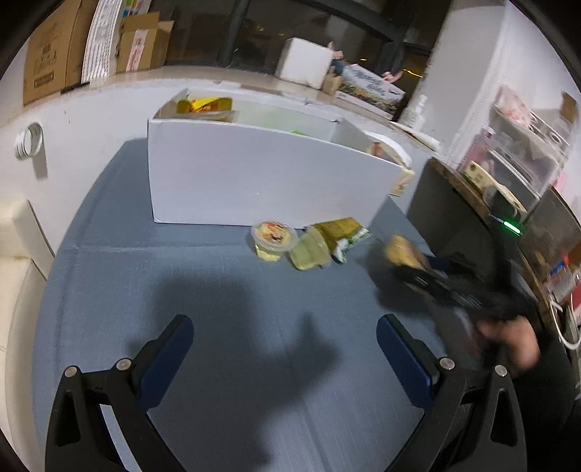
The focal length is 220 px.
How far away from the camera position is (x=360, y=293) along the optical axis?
0.798 ft

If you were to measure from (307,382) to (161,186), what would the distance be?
226 millimetres

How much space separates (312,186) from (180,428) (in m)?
0.26

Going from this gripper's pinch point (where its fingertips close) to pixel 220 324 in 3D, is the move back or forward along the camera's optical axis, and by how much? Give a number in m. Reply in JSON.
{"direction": "forward", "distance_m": 0.044}

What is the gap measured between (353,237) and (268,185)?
0.12m

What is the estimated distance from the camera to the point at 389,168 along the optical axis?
0.23 m

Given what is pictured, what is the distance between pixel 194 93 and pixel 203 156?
211mm

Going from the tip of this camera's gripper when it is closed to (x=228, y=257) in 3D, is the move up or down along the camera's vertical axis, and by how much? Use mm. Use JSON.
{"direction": "up", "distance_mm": 29}

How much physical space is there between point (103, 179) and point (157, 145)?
189 mm

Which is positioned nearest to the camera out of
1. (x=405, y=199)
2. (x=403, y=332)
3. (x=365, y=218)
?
(x=403, y=332)

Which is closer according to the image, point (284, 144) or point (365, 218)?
point (284, 144)

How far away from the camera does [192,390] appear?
131 mm

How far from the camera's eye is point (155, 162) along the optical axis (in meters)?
0.17

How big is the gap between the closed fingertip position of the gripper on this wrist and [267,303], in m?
0.07

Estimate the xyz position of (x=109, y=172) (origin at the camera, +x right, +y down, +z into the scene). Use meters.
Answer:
(-0.283, -0.127, 0.257)

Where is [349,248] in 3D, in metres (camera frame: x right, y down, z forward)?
(0.084, -0.004, 0.290)

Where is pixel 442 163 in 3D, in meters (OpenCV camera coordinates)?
(0.501, -0.281, 0.546)

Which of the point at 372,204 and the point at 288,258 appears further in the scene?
the point at 372,204

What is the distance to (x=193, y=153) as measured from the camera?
174mm

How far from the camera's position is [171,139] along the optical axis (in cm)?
15.7

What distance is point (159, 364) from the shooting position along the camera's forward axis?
2.70 inches

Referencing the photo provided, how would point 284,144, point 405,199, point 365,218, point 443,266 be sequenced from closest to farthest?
point 284,144 → point 443,266 → point 365,218 → point 405,199

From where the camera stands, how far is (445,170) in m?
0.53

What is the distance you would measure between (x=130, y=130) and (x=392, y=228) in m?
0.55

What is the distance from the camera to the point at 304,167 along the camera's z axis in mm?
215

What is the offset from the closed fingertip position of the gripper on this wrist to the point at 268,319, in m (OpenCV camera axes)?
(-0.015, 0.025, 0.061)
